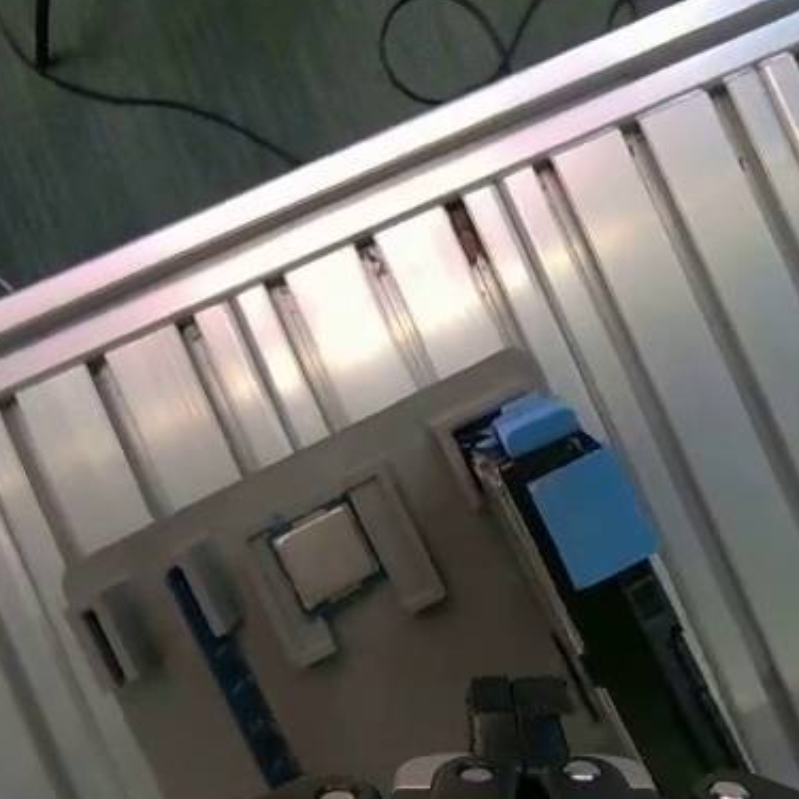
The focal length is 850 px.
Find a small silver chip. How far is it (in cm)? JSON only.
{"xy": [324, 552], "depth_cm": 32.4}
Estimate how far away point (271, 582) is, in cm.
32.5
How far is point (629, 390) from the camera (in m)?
0.348
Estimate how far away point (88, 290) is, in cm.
34.3
